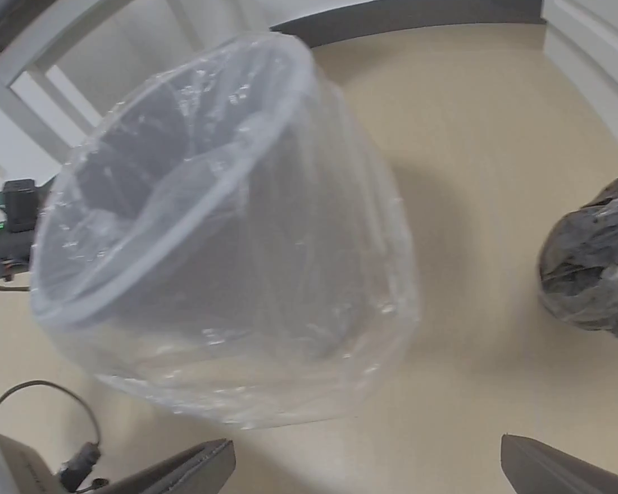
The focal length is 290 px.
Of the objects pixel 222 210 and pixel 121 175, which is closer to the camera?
pixel 222 210

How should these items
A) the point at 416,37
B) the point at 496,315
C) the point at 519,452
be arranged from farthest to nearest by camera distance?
1. the point at 416,37
2. the point at 496,315
3. the point at 519,452

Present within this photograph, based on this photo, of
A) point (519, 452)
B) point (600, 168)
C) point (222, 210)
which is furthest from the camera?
point (600, 168)

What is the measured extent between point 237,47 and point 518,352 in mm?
370

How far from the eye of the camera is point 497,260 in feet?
0.94

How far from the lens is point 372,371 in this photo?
0.895 ft

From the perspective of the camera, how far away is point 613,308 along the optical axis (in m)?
0.14

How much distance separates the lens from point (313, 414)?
10.62 inches

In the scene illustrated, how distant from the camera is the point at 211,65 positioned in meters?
0.22

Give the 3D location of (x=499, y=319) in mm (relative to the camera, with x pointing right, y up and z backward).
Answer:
(197, -71, -254)

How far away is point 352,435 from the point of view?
0.25 meters

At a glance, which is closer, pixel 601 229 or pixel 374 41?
pixel 601 229

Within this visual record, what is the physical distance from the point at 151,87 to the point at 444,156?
1.217 ft

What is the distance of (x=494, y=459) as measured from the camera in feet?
0.61

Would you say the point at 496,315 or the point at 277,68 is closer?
the point at 277,68

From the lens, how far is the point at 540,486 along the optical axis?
0.04m

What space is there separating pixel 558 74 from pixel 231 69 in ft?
2.10

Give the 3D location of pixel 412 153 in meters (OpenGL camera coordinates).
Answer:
(0.151, 0.146, -0.421)

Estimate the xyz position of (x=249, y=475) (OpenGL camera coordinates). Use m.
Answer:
(-0.077, -0.244, -0.260)

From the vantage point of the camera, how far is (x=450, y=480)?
19.0 cm

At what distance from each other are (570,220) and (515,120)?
0.34 meters

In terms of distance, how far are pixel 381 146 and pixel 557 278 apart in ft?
1.12

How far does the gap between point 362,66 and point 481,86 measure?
27.6 centimetres
